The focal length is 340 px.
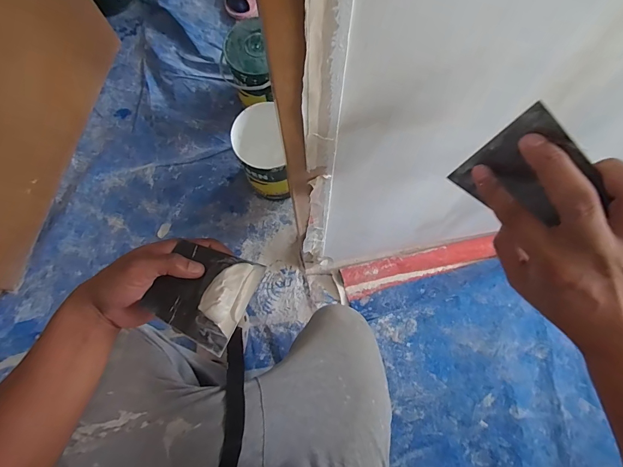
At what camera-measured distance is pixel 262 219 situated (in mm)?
941

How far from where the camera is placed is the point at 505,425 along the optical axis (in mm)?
808

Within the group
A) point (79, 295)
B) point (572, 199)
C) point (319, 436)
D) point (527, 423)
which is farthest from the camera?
point (527, 423)

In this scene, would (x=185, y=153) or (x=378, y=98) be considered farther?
(x=185, y=153)

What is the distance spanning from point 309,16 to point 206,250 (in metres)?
0.263

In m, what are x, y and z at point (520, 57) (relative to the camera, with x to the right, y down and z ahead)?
(0.143, -0.120, 0.235)

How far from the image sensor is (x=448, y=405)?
82.3 centimetres

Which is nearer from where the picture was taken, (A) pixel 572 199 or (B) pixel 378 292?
(A) pixel 572 199

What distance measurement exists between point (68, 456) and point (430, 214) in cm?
60.8

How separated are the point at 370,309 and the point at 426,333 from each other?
0.156 m

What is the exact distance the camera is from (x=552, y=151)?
0.216m

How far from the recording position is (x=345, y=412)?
514mm

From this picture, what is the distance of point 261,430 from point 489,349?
0.639 meters

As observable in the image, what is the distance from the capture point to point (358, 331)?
1.988 ft

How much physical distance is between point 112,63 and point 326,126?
1111mm

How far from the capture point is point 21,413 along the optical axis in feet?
1.053

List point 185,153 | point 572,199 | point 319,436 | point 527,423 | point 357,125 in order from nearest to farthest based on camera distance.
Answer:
point 572,199, point 357,125, point 319,436, point 527,423, point 185,153

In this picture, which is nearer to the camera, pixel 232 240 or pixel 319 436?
pixel 319 436

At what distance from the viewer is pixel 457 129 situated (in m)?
0.305

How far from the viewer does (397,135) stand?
300mm

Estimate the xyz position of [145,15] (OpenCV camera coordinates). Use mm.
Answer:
(-533, -703, 1109)

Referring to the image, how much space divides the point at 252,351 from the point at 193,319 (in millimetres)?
565

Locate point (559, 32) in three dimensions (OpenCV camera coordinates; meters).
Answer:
(0.157, -0.128, 0.219)
